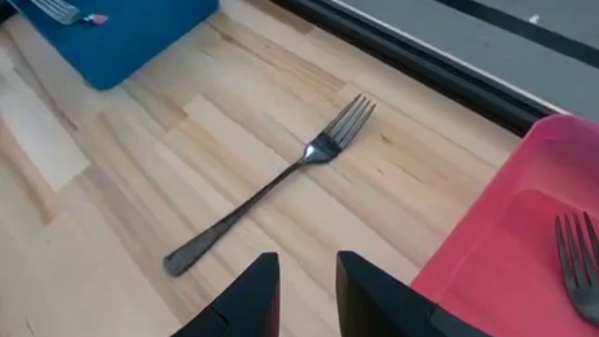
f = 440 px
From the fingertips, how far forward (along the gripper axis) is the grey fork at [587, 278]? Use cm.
Roughly 13.2 cm ahead of the tips.
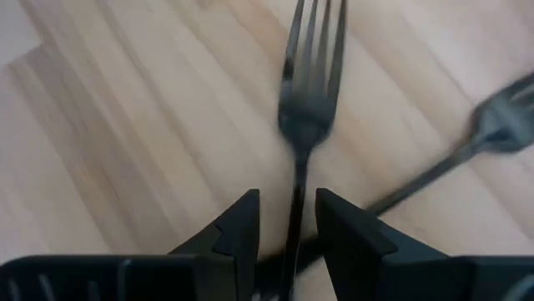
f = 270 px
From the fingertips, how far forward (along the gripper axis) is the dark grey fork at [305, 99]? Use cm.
Roughly 2.4 cm ahead of the tips.
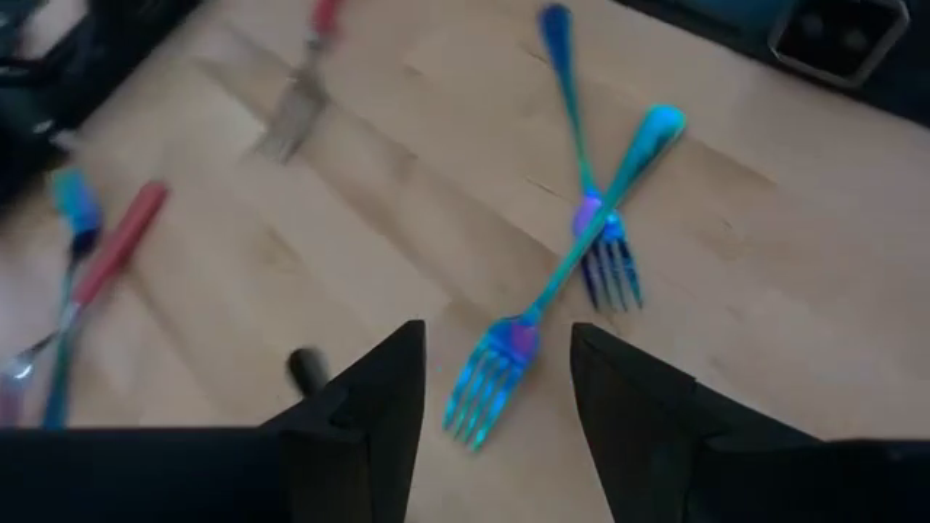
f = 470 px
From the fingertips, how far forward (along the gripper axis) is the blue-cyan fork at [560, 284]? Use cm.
Roughly 12.2 cm ahead of the tips.
